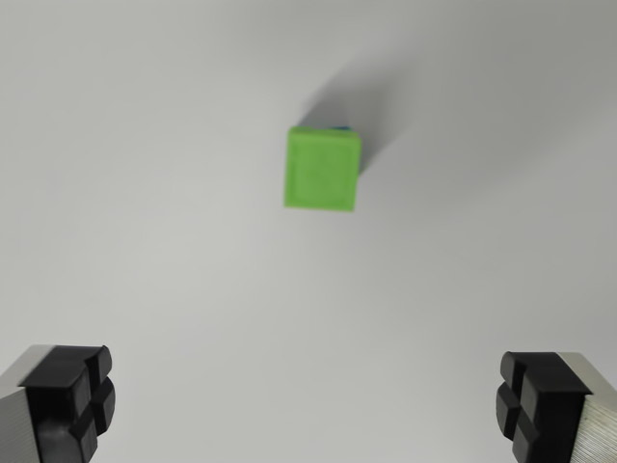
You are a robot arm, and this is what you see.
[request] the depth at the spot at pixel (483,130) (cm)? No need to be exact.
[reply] about 45 cm
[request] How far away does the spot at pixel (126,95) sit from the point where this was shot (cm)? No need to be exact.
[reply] about 44 cm
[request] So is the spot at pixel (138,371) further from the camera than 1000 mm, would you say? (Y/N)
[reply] N
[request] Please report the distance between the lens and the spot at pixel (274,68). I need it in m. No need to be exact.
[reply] about 0.43 m
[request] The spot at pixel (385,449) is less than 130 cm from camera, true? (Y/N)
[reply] Y
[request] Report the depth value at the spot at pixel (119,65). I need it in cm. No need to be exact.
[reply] about 43 cm
